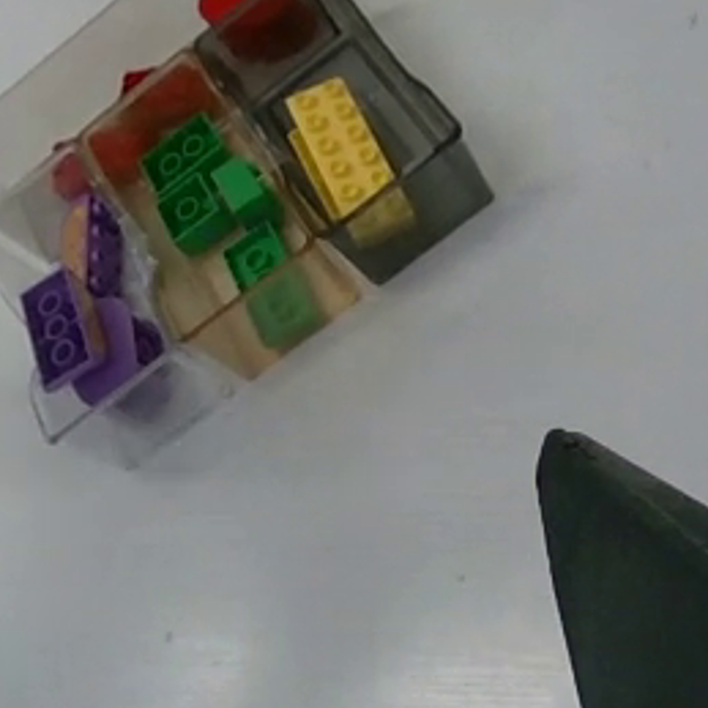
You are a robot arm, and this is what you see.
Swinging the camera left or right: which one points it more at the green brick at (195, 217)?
left

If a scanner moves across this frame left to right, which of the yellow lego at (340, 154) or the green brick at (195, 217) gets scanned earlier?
the green brick

